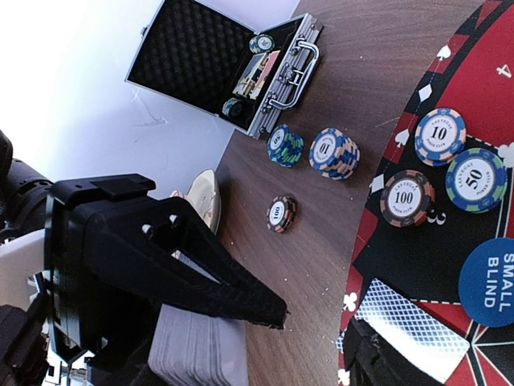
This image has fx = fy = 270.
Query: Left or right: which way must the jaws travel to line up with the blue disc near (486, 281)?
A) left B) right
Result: B)
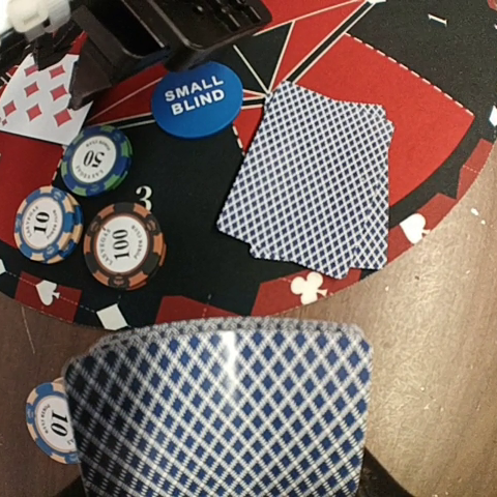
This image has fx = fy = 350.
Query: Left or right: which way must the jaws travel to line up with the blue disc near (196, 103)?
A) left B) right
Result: A)
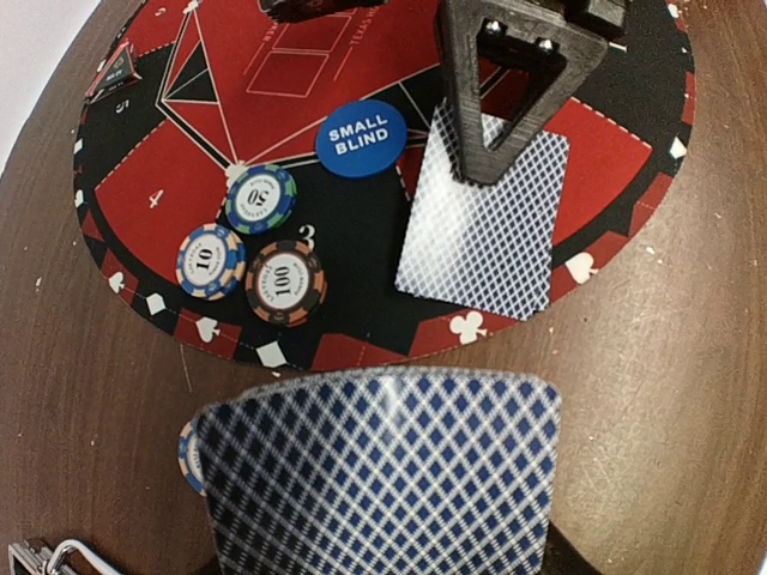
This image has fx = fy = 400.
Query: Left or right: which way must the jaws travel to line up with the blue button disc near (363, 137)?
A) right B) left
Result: B)
